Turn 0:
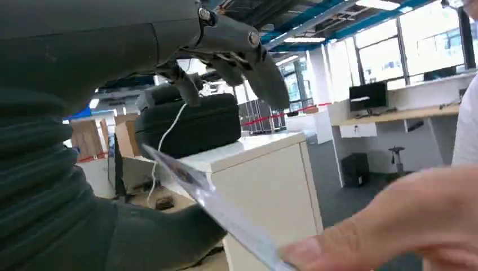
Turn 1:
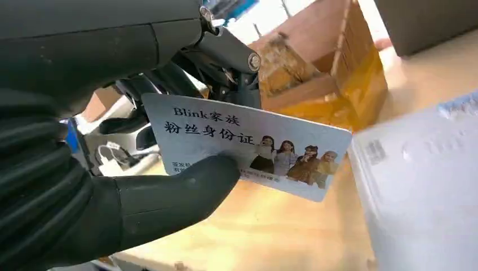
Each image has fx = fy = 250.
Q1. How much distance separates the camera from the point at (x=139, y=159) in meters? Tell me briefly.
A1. Close to 0.744m.

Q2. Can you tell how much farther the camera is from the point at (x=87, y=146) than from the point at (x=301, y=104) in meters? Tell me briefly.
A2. Estimated 1.057m.

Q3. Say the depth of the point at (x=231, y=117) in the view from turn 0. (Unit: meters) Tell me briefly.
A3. 0.556m or so.

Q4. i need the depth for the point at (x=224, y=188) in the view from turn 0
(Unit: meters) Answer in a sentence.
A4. The camera is 0.378m from the point at (x=224, y=188) in the view from turn 0.

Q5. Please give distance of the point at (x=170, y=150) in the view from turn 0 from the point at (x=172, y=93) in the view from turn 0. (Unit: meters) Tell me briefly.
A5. About 0.126m apart.

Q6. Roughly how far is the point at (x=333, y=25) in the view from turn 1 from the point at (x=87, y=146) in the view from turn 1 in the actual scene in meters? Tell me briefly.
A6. Best guess: 1.366m.

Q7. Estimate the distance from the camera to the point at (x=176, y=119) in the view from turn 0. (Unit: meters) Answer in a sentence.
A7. It's about 0.495m away.

